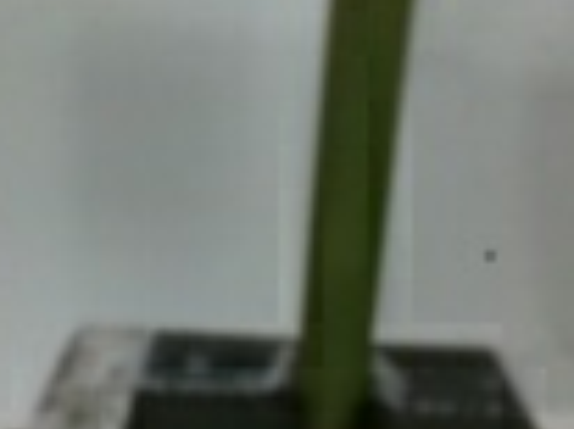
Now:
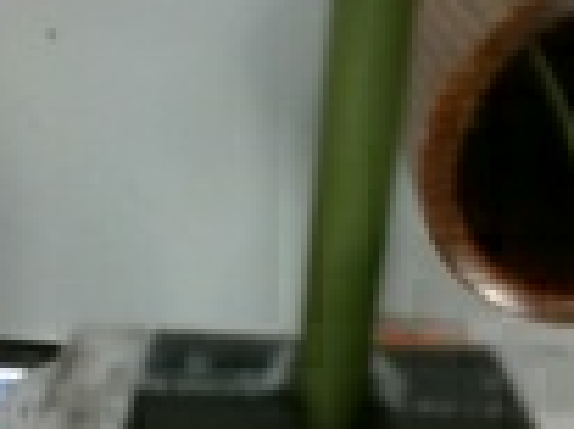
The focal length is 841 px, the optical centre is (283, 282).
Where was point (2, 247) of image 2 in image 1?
out of view
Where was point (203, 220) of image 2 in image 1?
out of view
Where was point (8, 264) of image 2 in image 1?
out of view
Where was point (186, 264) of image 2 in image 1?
out of view
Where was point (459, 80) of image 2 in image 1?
out of view
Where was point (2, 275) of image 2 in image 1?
out of view
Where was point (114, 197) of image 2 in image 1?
out of view
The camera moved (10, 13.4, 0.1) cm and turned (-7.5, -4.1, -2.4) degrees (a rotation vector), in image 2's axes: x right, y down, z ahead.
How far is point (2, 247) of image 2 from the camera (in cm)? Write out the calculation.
Same point in image 1: out of view, so can't triangulate
Estimated depth ≈ 37.3 cm
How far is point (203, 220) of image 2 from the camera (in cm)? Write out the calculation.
Same point in image 1: out of view, so can't triangulate
Estimated depth ≈ 36.6 cm
